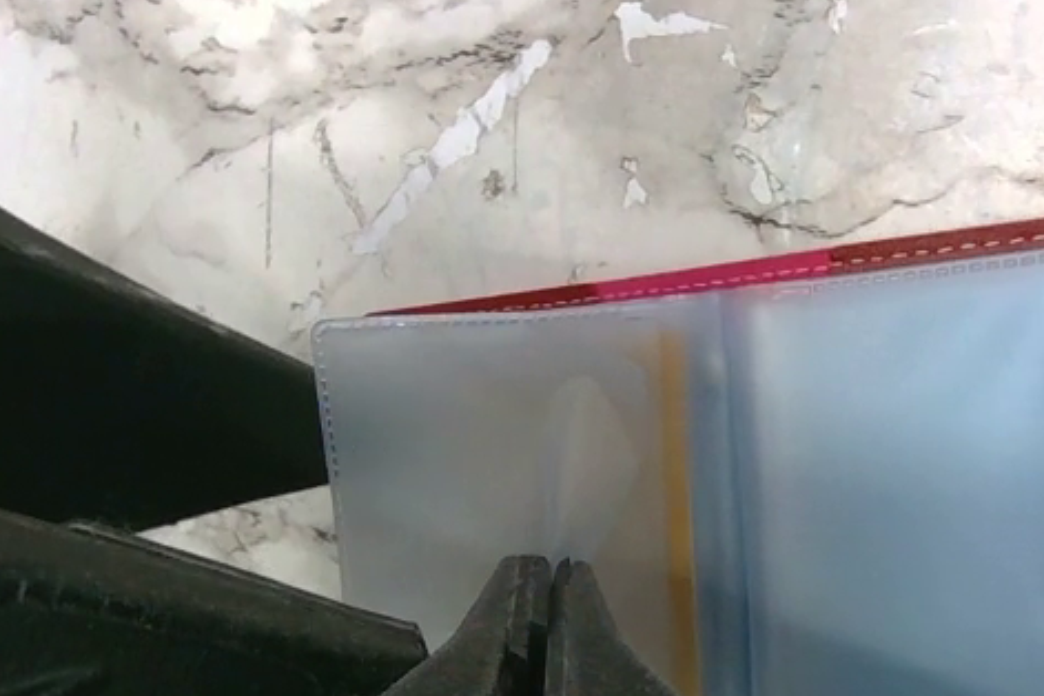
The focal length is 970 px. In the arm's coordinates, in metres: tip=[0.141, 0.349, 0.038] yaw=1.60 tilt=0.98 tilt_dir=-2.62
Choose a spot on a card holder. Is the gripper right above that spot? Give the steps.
Card holder: at (867, 471)
Going straight down, the gripper lands at: (554, 582)
Gap right in the image ≈ 0.043 m
Gap up in the image ≈ 0.018 m
Image right, in the arm's axes = (cos(yaw), sin(yaw)) = (cos(1.60), sin(1.60)) = (-0.029, 1.000)
Image up, in the arm's axes = (-sin(yaw), cos(yaw)) = (-1.000, -0.029)
Move = gap right × image right + gap up × image up = 0.043 × (-0.029, 1.000) + 0.018 × (-1.000, -0.029) = (-0.019, 0.042) m
New position = tip + move = (0.141, 0.349) + (-0.019, 0.042) = (0.122, 0.391) m
Distance to move = √((-0.019)² + 0.042²) = 0.046 m
Lined up (within 0.02 m)? 0.046 ≥ 0.02, so no
